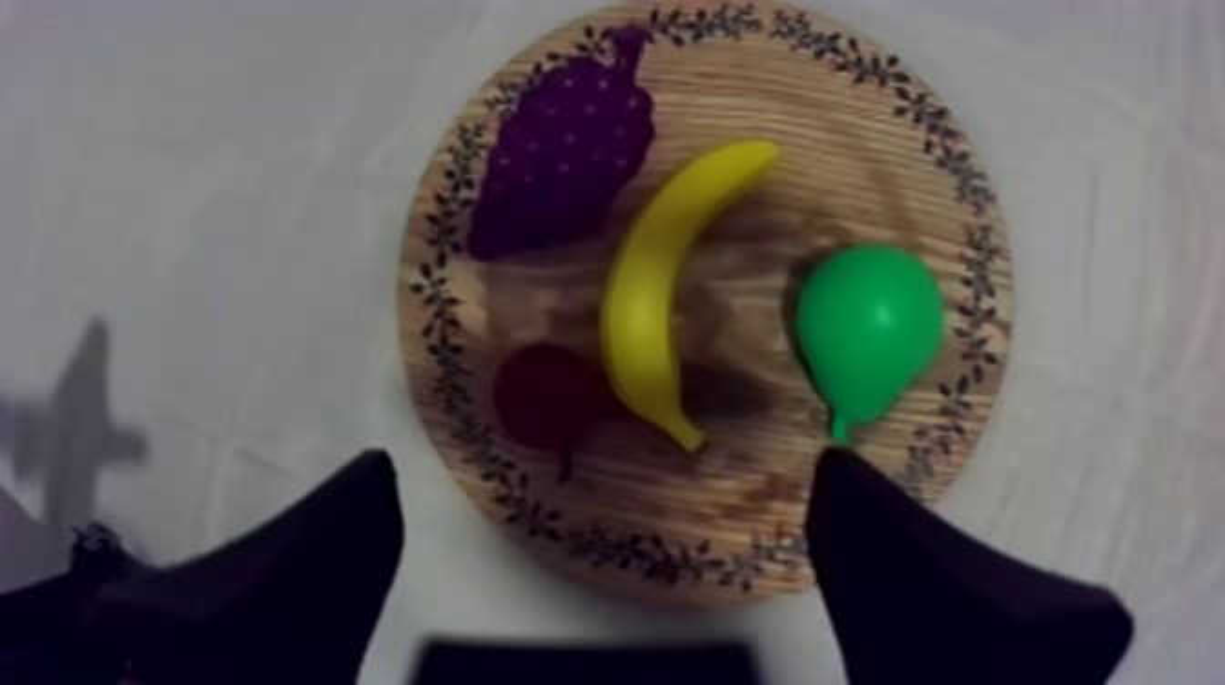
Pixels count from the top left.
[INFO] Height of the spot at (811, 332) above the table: 44 millimeters.
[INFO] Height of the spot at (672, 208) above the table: 37 millimeters.
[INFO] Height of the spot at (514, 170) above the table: 44 millimeters.
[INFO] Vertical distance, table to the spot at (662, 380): 28 millimeters.
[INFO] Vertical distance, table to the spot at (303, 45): 0 millimeters.
